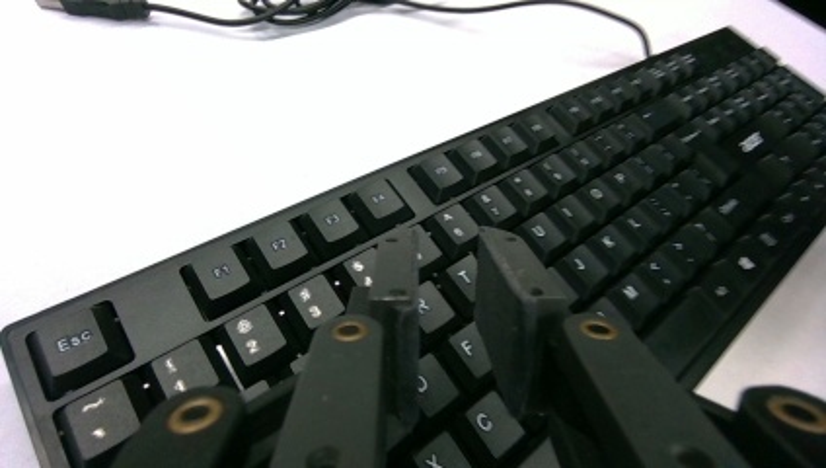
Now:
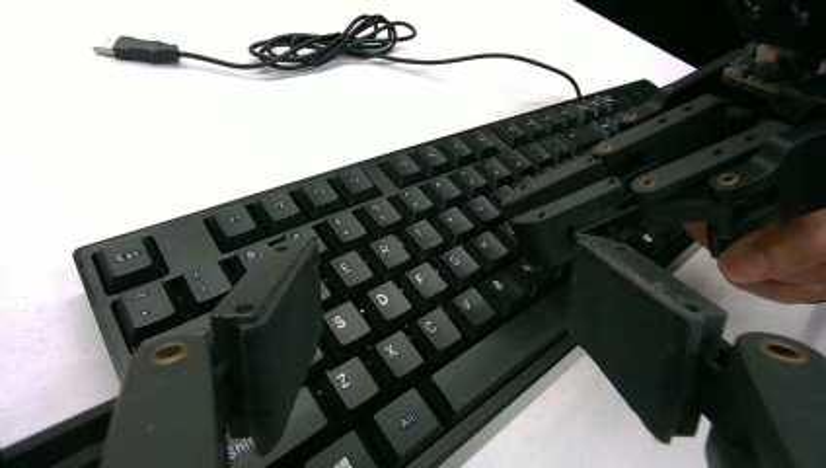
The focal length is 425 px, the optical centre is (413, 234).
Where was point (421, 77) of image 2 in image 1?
[456, 29]
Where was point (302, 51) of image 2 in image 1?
[307, 1]
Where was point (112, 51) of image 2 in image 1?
[59, 4]
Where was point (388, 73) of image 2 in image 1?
[415, 24]
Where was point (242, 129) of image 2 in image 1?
[232, 114]
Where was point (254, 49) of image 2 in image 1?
[244, 0]
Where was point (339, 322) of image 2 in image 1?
hidden
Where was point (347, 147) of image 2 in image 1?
[366, 134]
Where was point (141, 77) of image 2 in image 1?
[101, 40]
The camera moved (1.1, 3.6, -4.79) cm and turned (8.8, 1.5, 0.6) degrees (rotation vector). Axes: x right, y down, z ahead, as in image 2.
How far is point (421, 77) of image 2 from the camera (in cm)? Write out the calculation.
In image 1: (456, 29)
Lens distortion: small
Without the rotation = (456, 29) rotated by (-8.8, -1.5, -0.6) degrees = (441, 104)
Parallax in y = 104 − 77 = 27 px
Pixels from centre = 104 − 234 = -130 px
Depth = (focal length × move down − pixels from centre × move ahead) ÷ parallax = (425 × 3.6 − (-130) × (-4.79)) ÷ 27 = (1530 − 622.7) ÷ 27 = 907.3 ÷ 27 = 33.6 cm
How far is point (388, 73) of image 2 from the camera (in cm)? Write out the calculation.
In image 1: (415, 24)
Lens distortion: small
Without the rotation = (415, 24) rotated by (-8.8, -1.5, -0.6) degrees = (402, 100)
Parallax in y = 100 − 73 = 27 px
Pixels from centre = 100 − 234 = -134 px
Depth = (focal length × move down − pixels from centre × move ahead) ÷ parallax = (425 × 3.6 − (-134) × (-4.79)) ÷ 27 = (1530 − 641.86) ÷ 27 = 888.14 ÷ 27 = 32.9 cm
